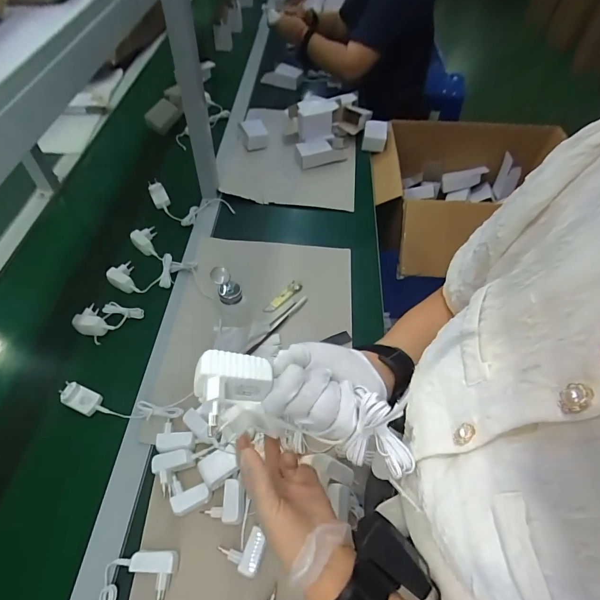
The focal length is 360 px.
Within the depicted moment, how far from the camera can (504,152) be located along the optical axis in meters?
1.33

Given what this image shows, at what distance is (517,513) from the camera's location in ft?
0.67

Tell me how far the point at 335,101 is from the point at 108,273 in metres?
0.84

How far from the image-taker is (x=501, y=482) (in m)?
0.22

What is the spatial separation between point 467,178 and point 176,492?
1345 mm

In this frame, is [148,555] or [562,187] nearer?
[562,187]

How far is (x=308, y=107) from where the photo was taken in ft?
3.65

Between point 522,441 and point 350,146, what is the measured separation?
1078 mm

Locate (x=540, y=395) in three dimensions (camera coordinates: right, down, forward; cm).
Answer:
(14.0, 5.6, 21.9)

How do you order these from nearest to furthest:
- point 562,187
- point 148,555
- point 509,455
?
point 509,455, point 562,187, point 148,555

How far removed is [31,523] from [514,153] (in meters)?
1.59

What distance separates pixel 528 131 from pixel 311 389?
140.9 cm

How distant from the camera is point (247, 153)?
3.606ft

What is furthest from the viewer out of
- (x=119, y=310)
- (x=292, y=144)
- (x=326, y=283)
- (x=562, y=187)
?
(x=292, y=144)

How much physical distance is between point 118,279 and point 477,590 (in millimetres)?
761

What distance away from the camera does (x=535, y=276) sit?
0.892 ft

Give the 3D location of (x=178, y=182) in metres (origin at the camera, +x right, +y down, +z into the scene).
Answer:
(-0.314, -0.300, 0.932)

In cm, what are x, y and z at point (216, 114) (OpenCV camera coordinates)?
(-27.8, -60.2, 121.4)

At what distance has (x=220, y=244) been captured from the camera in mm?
850

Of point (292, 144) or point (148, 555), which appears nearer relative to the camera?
point (148, 555)

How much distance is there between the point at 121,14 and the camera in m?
0.62

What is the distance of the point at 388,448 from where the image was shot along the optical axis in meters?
0.29

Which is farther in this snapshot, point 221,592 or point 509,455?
point 221,592
